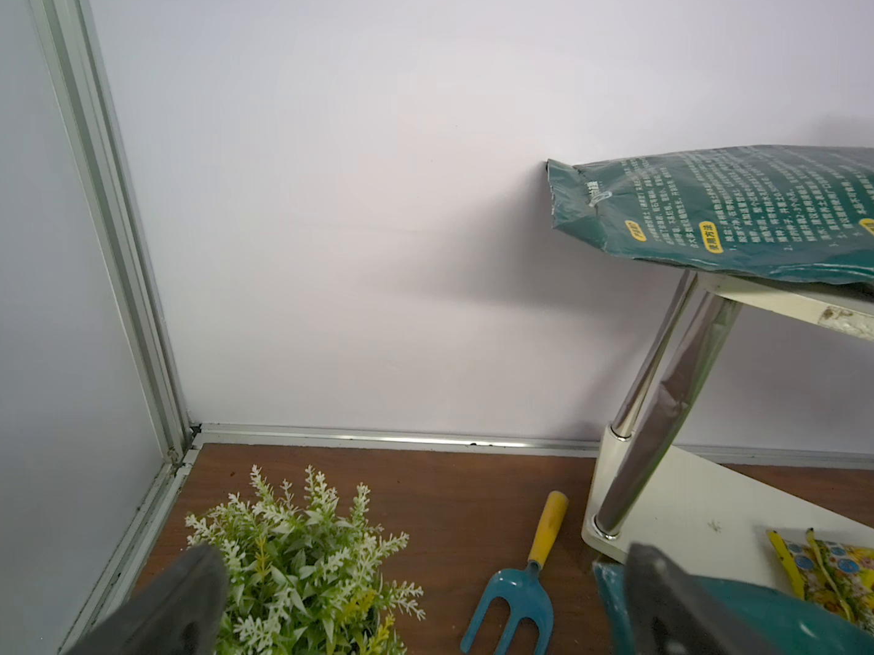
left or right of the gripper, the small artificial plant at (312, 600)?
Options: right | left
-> left
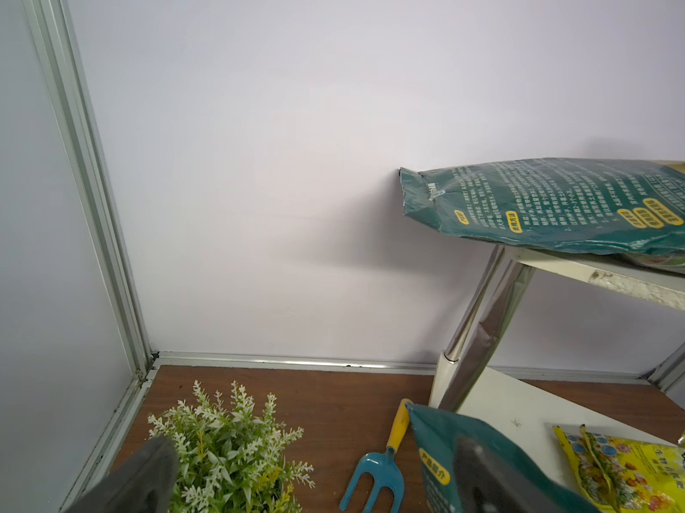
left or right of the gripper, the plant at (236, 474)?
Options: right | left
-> left
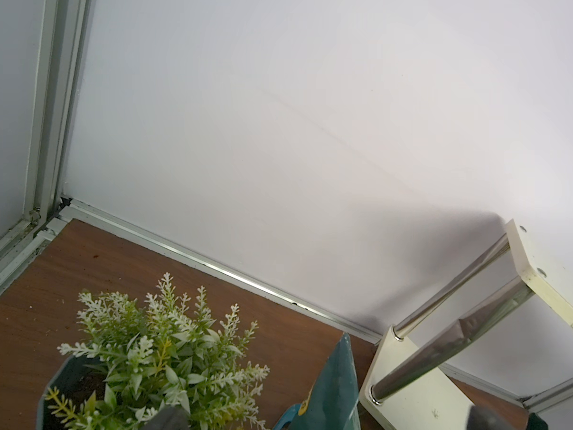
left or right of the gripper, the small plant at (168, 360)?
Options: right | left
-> left
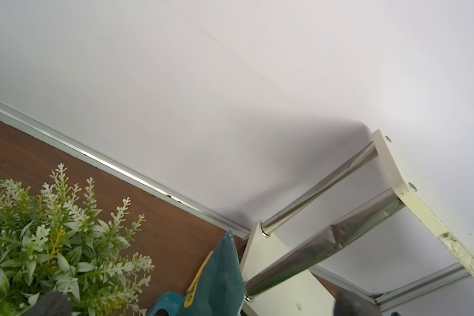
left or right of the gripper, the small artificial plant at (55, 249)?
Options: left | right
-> left
